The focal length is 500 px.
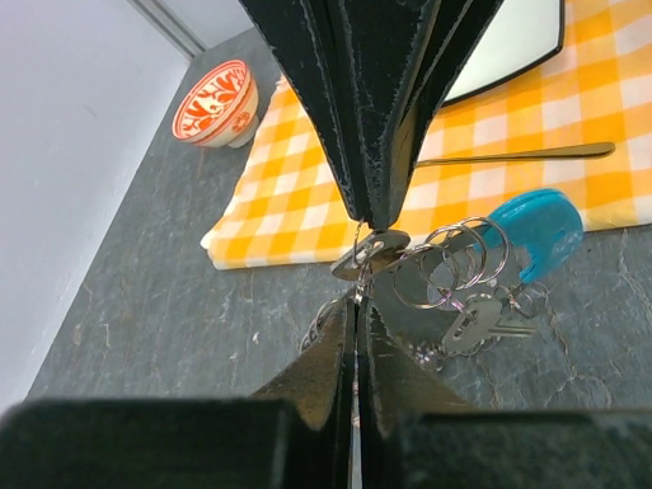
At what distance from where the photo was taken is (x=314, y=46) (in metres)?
0.089

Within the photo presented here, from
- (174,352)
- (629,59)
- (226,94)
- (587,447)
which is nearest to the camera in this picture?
(587,447)

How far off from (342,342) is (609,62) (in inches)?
13.00

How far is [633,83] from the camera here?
1.028 ft

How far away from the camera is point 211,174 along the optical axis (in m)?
0.604

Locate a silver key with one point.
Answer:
[474,319]

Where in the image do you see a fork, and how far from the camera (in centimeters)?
[510, 154], 34.5 centimeters

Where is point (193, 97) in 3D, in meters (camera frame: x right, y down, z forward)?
(-0.158, -0.177, 0.614)

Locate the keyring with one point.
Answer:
[459, 262]

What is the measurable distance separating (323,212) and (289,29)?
347 millimetres

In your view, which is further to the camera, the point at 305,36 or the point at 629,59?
the point at 629,59

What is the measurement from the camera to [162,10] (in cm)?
82.6

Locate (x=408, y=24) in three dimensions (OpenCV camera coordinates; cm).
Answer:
(1.3, -3.4, 7.7)

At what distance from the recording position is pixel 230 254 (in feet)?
1.538

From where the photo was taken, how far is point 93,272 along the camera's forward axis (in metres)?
0.658

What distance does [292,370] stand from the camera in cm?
9.5

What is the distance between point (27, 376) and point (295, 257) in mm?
411

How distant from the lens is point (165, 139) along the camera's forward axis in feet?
2.431

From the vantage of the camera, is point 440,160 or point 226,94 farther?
point 226,94

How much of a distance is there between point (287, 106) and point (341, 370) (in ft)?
1.655
